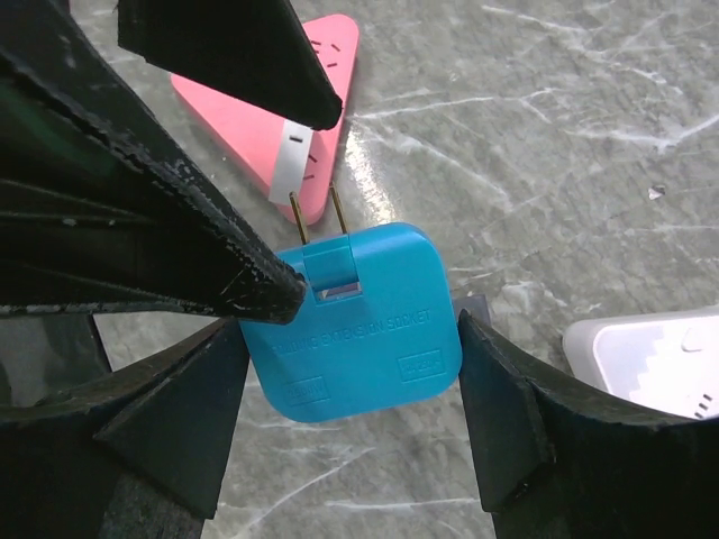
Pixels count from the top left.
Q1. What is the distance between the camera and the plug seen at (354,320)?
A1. roughly 5.3 inches

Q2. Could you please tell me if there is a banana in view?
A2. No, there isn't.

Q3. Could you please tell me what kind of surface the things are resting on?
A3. A grey marble-patterned surface

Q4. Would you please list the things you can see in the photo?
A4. There is a blue extension socket with two prongs held in black gripper fingers, a pink triangular item with slots, part of a white item with rounded corners, and a small dark piece partly hidden behind the blue socket.

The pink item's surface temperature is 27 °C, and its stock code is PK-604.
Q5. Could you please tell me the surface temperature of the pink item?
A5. 27 °C

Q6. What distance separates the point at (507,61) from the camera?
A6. roughly 13.5 inches

